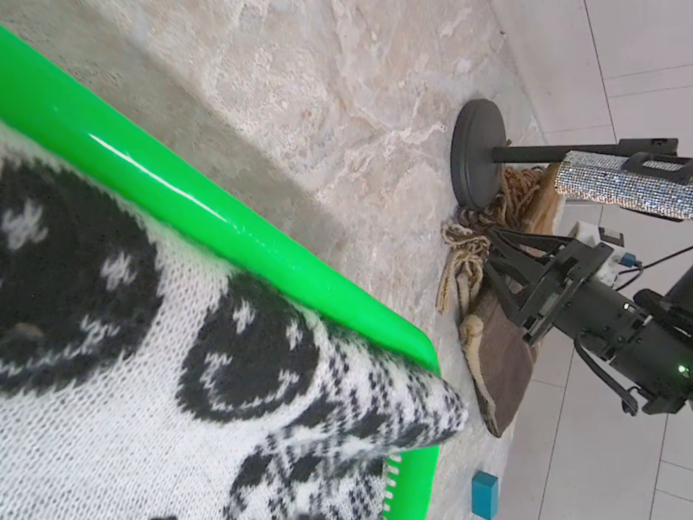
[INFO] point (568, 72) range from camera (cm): 67
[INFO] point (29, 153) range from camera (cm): 10
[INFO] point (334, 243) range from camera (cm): 36
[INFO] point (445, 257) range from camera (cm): 53
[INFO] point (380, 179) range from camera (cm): 41
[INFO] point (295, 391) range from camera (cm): 19
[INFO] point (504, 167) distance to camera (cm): 59
